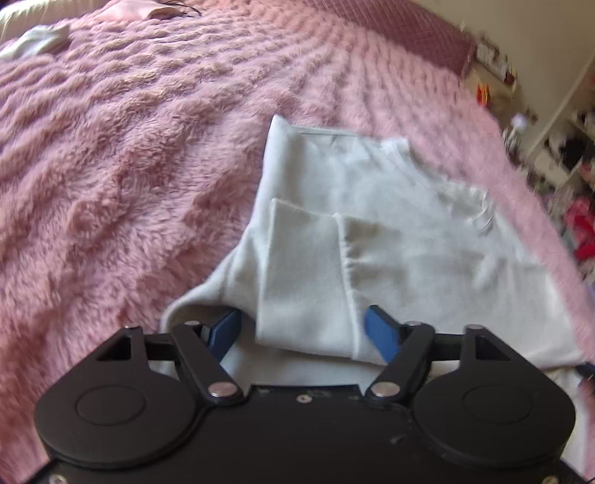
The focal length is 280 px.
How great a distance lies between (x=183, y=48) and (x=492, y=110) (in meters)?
1.933

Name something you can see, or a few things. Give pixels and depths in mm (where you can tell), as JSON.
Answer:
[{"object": "pink fluffy bedspread", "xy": [123, 148], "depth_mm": 192}, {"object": "pale grey-white small shirt", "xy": [376, 223], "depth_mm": 239}, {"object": "quilted pink pillow", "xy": [420, 40], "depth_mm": 1255}, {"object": "white cloth", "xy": [37, 40]}]

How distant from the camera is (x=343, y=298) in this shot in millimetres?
181

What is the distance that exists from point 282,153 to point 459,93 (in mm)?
1424

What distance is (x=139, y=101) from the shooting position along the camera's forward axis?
23.7 centimetres

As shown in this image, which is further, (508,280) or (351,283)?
(508,280)

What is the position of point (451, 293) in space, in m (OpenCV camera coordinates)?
(0.132, 0.046, 0.223)

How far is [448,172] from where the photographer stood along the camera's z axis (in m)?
0.408

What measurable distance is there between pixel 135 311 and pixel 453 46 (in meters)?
2.001

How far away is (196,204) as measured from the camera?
187 millimetres

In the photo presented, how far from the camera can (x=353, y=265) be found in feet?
0.654

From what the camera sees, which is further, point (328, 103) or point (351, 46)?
point (351, 46)

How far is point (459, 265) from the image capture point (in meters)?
0.251

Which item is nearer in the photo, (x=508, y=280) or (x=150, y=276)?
(x=150, y=276)

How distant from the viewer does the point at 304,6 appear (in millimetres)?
1098

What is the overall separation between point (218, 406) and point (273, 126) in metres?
0.287

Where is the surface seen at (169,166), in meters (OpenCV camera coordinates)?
(-0.109, -0.061, 0.201)

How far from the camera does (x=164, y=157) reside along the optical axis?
201 millimetres
